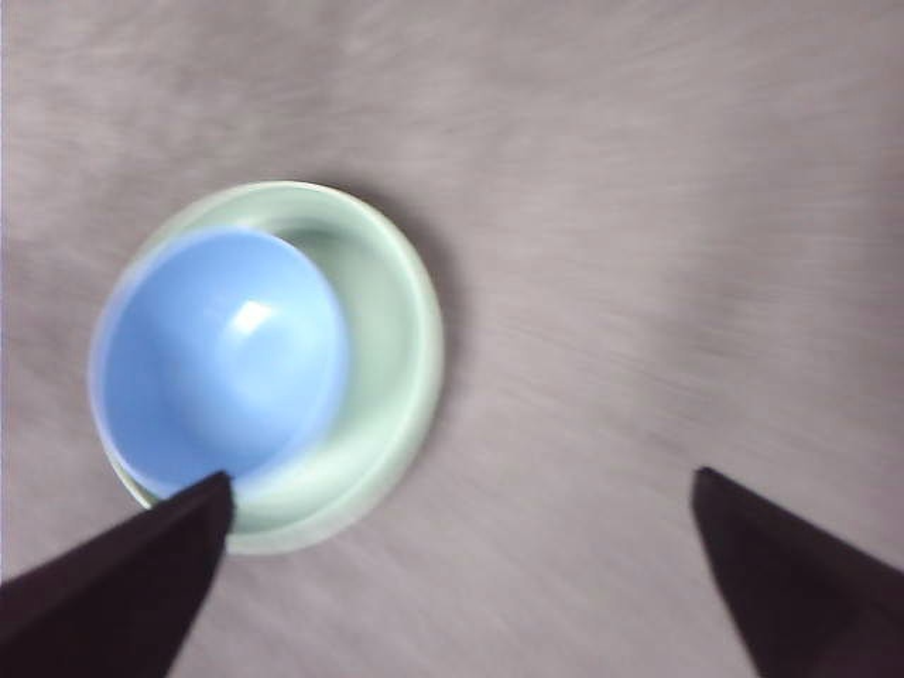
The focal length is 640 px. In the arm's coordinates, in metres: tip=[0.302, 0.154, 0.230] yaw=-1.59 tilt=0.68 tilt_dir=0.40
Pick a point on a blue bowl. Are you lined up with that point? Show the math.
Blue bowl: at (219, 360)
Spot straight below the gripper: (591, 495)
Gap right in the picture ≈ -0.198 m
Gap up in the picture ≈ 0.071 m
Picture right, in the arm's axes = (cos(yaw), sin(yaw)) = (cos(-1.59), sin(-1.59)) = (-0.019, -1.000)
Picture up, in the arm's axes = (-sin(yaw), cos(yaw)) = (1.000, -0.019)
Move = gap right × picture right + gap up × picture up = -0.198 × (-0.019, -1.000) + 0.071 × (1.000, -0.019) = (0.075, 0.197) m
Target = tip + move = (0.302, 0.154) + (0.075, 0.197) = (0.377, 0.351) m
Distance to move = √(0.075² + 0.197²) = 0.211 m
Lined up (within 0.02 m)? 0.211 ≥ 0.02, so no
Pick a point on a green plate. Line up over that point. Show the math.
Green plate: at (389, 341)
Spot straight below the gripper: (591, 495)
Gap right in the picture ≈ -0.102 m
Gap up in the picture ≈ 0.079 m
Picture right, in the arm's axes = (cos(yaw), sin(yaw)) = (cos(-1.59), sin(-1.59)) = (-0.019, -1.000)
Picture up, in the arm's axes = (-sin(yaw), cos(yaw)) = (1.000, -0.019)
Move = gap right × picture right + gap up × picture up = -0.102 × (-0.019, -1.000) + 0.079 × (1.000, -0.019) = (0.081, 0.100) m
Target = tip + move = (0.302, 0.154) + (0.081, 0.100) = (0.383, 0.254) m
Distance to move = √(0.081² + 0.100²) = 0.129 m
Lined up already (within 0.02 m)? 0.129 ≥ 0.02, so no
